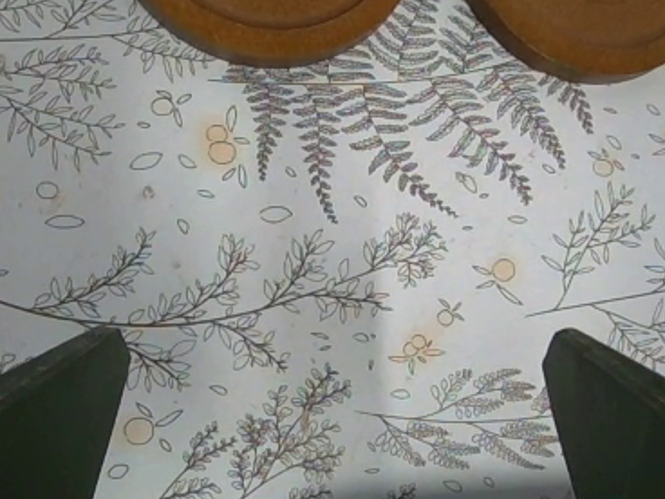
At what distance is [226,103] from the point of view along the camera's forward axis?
235mm

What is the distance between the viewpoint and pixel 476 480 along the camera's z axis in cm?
24.1

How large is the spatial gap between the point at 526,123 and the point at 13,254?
0.179 m

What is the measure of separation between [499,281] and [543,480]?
7.2 centimetres

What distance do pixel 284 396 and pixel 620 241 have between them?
0.444 ft

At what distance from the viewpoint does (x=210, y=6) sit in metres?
0.227

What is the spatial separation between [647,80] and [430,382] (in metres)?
0.142

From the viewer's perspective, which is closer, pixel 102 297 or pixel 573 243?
pixel 102 297

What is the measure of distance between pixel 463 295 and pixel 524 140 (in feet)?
0.201

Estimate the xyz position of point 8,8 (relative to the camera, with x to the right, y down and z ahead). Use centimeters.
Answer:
(-10.3, -7.6, 22.4)

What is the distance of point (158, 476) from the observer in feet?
0.729

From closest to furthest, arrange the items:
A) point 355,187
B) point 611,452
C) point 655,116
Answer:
point 611,452
point 355,187
point 655,116

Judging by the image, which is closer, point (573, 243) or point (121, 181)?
point (121, 181)

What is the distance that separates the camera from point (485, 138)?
251 millimetres

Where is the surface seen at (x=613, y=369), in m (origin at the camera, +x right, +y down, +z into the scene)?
(0.047, 0.020, 0.116)

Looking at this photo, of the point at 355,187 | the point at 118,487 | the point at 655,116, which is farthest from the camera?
the point at 655,116

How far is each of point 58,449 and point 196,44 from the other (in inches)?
5.97

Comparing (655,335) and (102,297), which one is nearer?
(102,297)

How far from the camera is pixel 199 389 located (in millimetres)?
227

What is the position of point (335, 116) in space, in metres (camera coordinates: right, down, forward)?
(0.001, -0.045, 0.241)

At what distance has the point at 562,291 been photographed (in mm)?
252

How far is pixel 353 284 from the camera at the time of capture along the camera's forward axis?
23.8cm

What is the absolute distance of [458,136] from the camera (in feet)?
0.817
